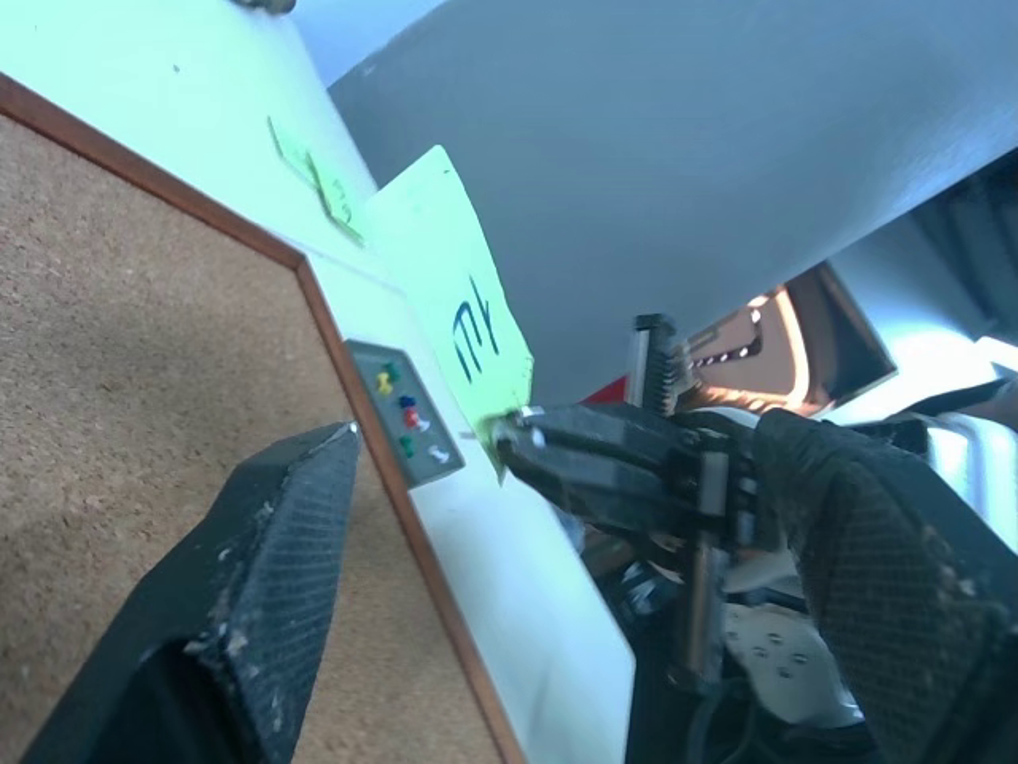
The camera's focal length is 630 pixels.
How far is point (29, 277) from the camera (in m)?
0.168
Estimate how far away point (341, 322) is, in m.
0.389
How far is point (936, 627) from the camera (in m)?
0.062
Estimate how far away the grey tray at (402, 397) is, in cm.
41.3
